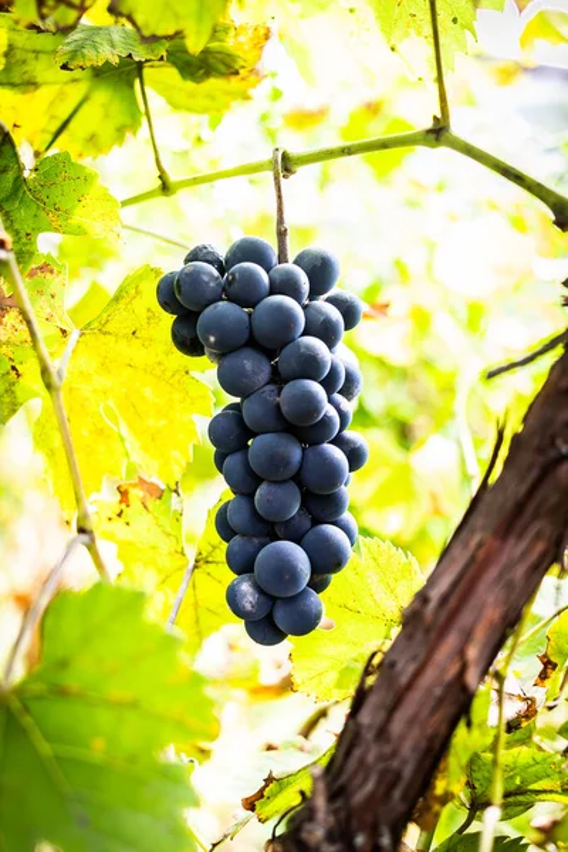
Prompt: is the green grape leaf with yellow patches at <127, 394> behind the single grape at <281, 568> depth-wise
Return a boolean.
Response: true

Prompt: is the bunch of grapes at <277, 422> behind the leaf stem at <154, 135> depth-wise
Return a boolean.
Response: false

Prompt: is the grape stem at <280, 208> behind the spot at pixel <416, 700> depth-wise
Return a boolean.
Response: true

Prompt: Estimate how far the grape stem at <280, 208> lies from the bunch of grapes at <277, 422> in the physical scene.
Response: It comes to 7.2 centimeters.

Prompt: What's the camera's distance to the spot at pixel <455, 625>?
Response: Roughly 30.1 centimeters from the viewpoint.

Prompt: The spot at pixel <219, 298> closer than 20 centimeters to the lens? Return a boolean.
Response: false

